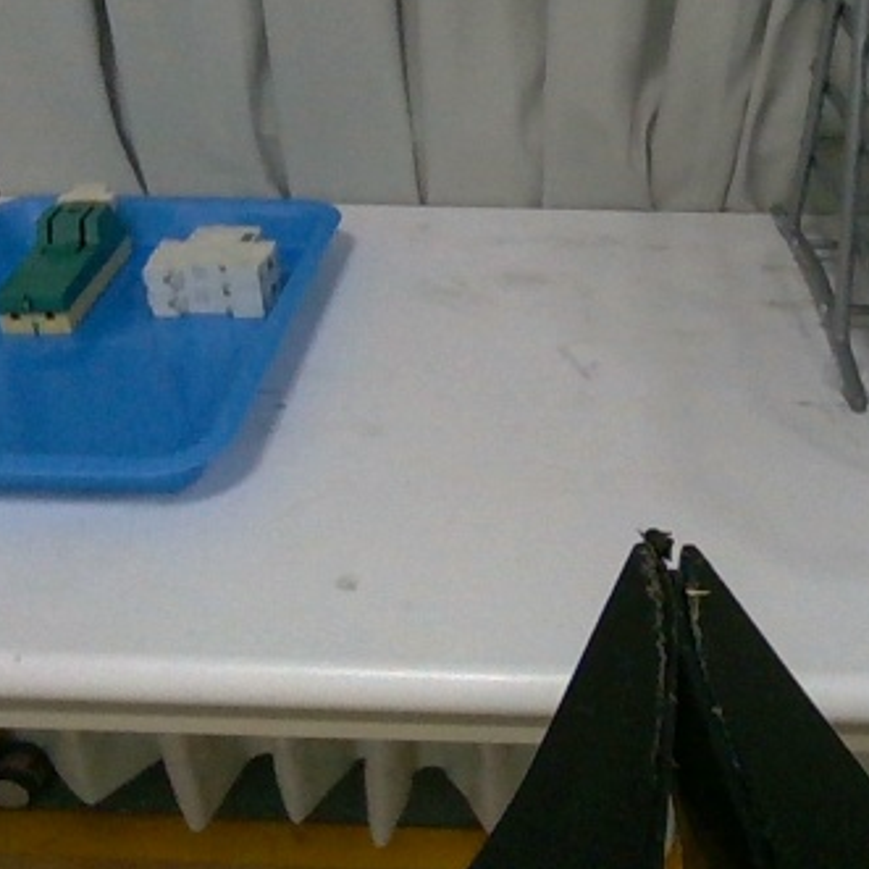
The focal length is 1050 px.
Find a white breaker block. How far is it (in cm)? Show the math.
Position in the image: (221, 269)
Edge pixels: (145, 271), (276, 271)
Apparent size = 276 - 145 = 131 px
True size ~ 8.2 cm
Distance from the camera = focal length * true size / apparent size = 1050 * 8.2 / 131 = 65.7 cm
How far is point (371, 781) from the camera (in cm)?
113.2
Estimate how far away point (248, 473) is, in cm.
54.1
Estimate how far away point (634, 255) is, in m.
0.76
